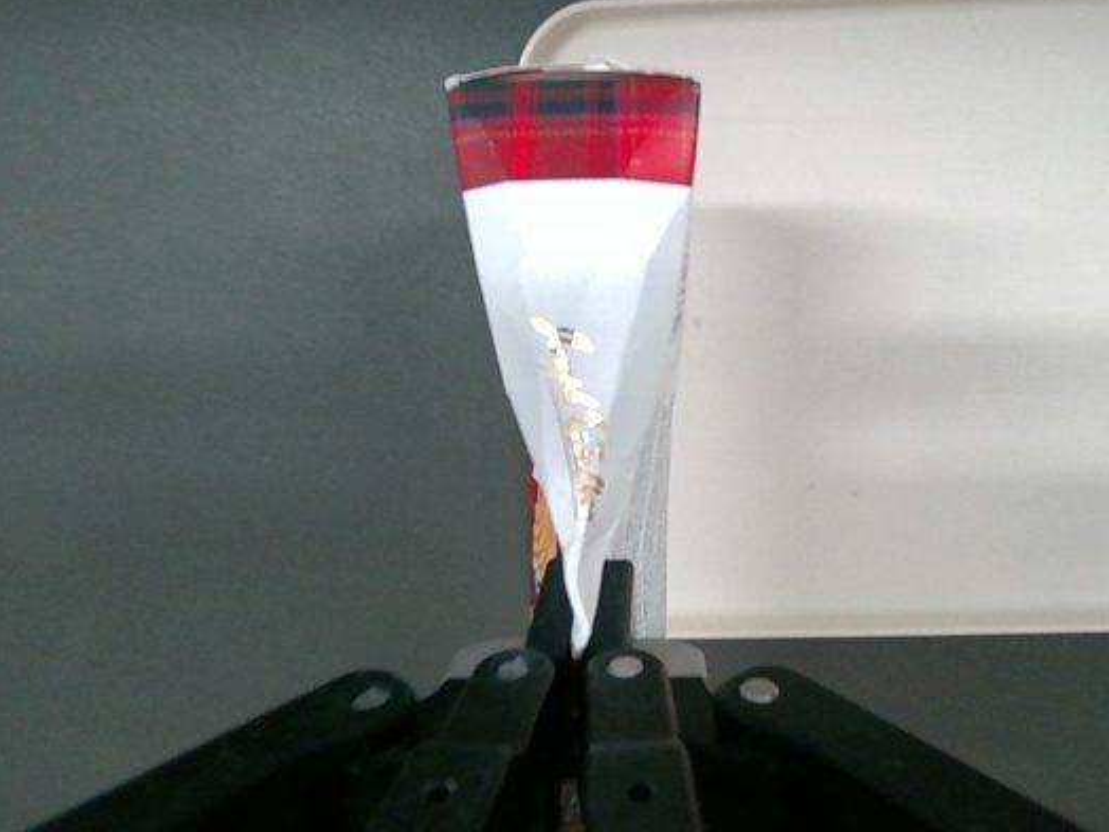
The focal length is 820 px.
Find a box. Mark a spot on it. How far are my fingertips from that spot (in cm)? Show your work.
Where the fingertips would meet: at (582, 597), depth ~ 16.3 cm
Box: at (587, 312), depth ~ 14.1 cm
Ahead = object depth - fingertip depth = 14.1 - 16.3 = -2.2 cm
Right of the fingertips ~ 0.3 cm
Down from the fingertips ~ -5.6 cm
Total distance = sqrt(ahead**2 + right**2 + down**2) = sqrt((-2.2)**2 + 0.3**2 + (-5.6)**2) = 6.0 cm
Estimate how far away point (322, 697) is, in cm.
10.9
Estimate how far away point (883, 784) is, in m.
0.090
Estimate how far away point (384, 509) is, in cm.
36.2
